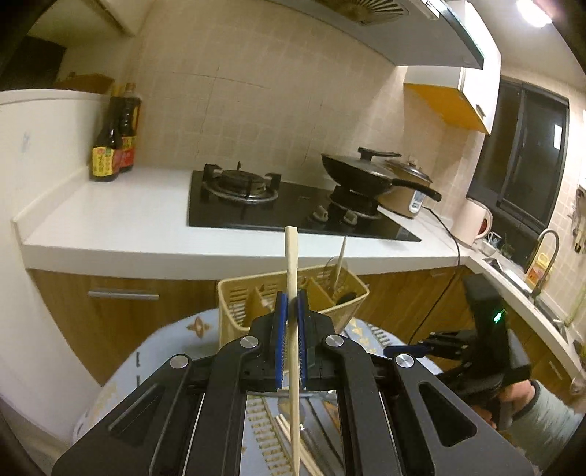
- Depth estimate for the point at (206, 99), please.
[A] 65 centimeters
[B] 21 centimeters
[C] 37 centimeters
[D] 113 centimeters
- A
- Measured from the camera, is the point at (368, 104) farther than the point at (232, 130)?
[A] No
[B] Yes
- B
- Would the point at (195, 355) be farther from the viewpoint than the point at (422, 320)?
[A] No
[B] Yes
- A
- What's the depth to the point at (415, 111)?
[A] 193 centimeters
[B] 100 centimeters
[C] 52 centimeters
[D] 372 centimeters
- B
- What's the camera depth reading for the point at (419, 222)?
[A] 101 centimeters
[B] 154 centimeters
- A
